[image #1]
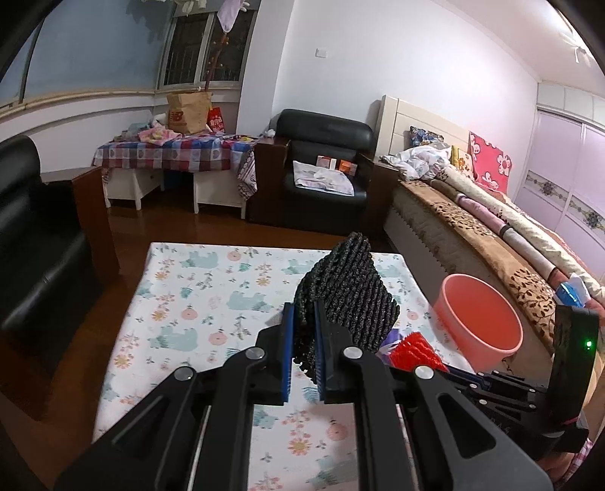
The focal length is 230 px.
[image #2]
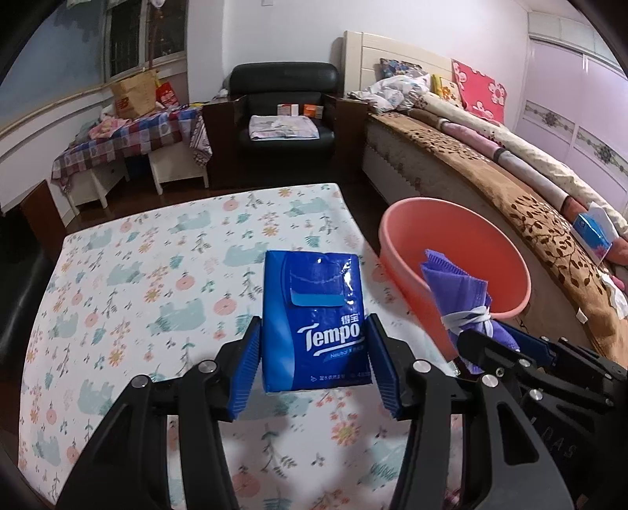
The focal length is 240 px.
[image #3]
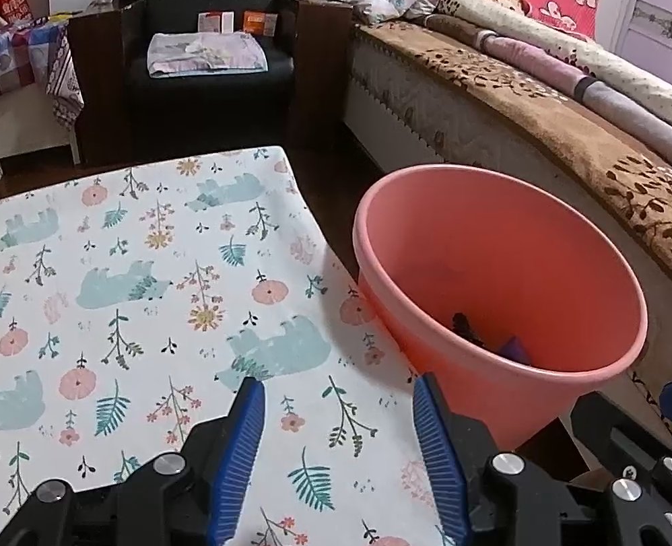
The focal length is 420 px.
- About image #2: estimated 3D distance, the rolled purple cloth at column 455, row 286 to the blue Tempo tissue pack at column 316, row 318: 0.3 ft
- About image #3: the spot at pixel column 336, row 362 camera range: 0.7 ft
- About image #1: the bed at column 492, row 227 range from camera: 2.8 ft
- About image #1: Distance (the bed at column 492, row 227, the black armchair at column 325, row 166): 3.9 ft
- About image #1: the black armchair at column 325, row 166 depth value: 5.3 ft
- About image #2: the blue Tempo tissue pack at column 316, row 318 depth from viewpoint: 0.4 ft
